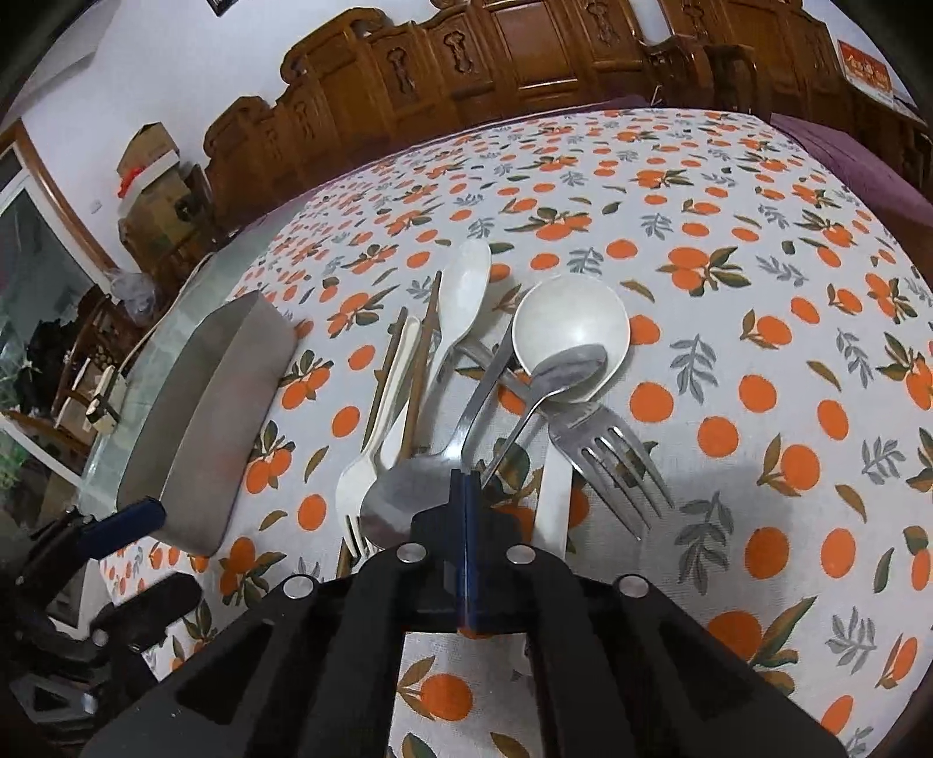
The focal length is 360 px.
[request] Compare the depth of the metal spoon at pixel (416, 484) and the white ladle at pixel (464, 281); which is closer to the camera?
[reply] Closer: the metal spoon
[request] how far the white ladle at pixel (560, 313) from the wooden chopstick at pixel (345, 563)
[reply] Best guess: 6.1 inches.
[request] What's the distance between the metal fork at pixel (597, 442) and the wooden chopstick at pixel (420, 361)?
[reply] It's about 4.2 inches.
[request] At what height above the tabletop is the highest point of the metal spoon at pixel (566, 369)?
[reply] It reaches 0.6 inches.
